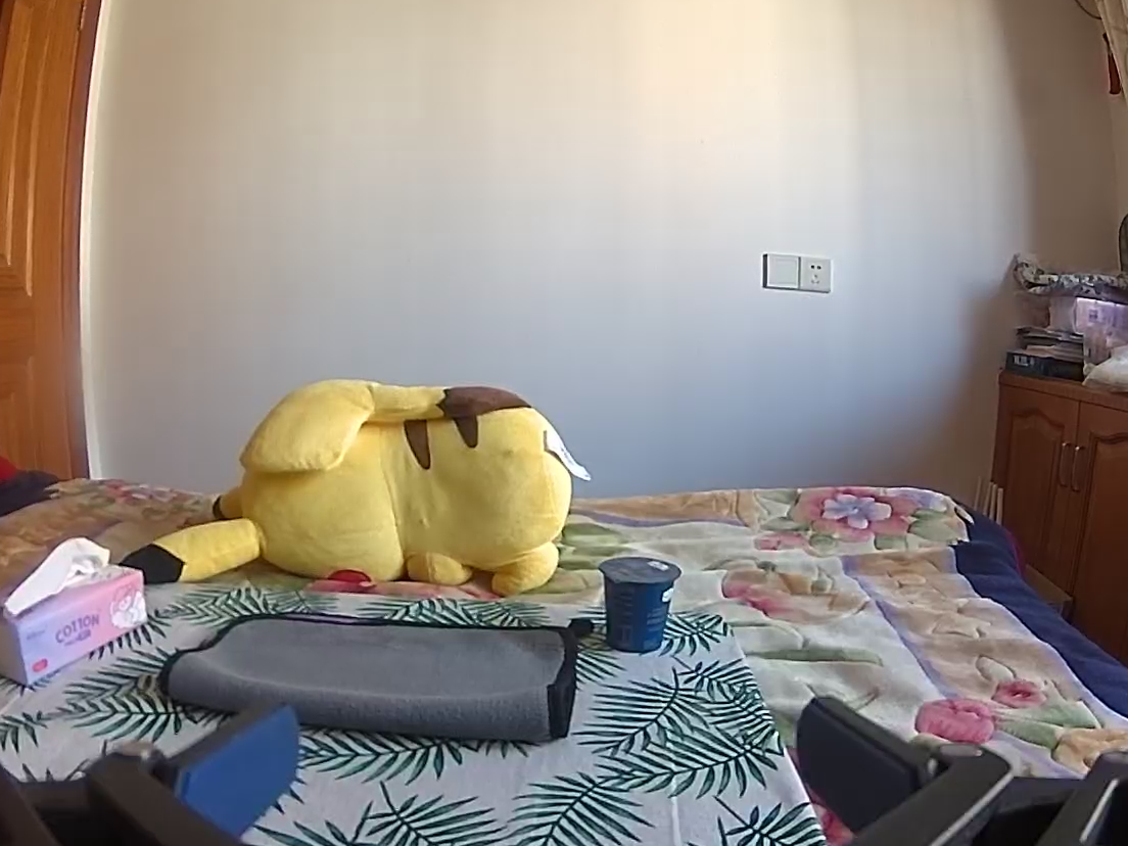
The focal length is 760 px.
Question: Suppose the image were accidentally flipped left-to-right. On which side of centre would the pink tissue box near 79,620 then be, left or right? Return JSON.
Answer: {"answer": "right"}

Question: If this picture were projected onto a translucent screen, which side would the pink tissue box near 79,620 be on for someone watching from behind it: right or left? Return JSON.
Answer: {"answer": "right"}

